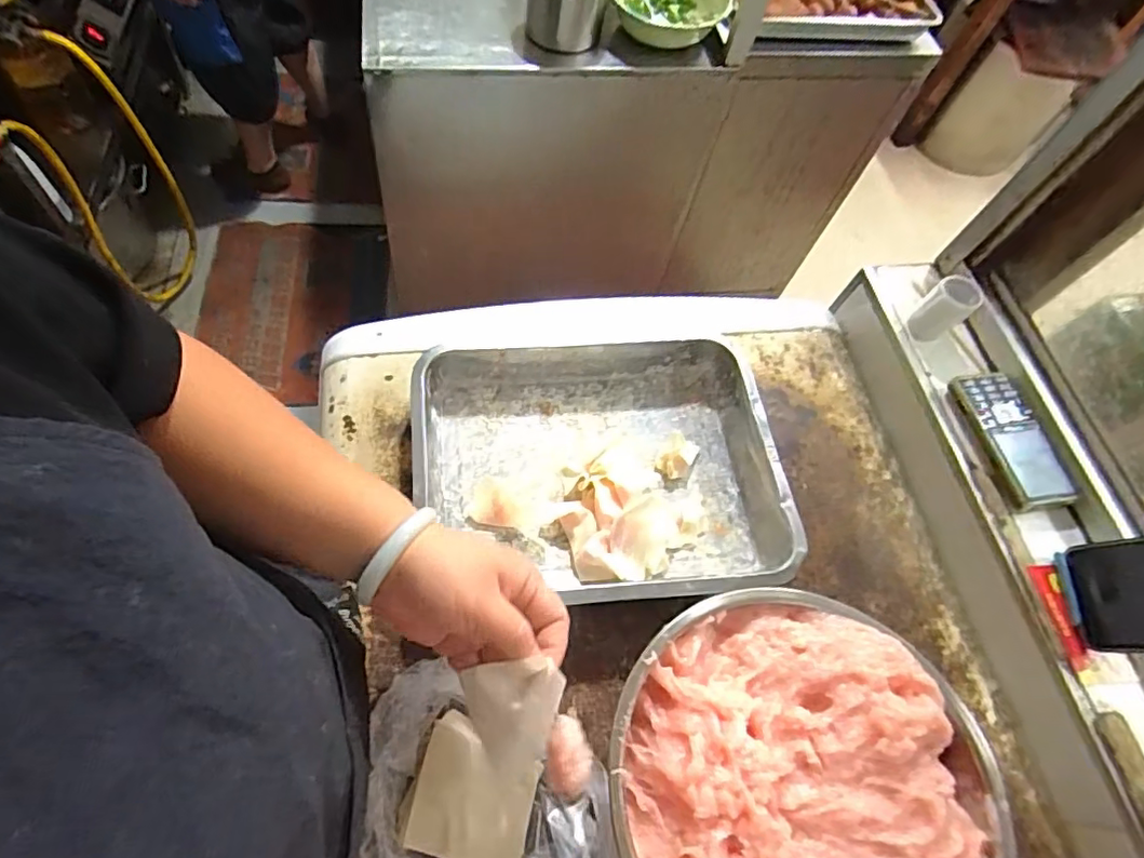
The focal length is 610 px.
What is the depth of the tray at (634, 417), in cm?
52.7
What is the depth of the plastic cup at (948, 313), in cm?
58.2
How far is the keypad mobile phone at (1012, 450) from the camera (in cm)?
53.6
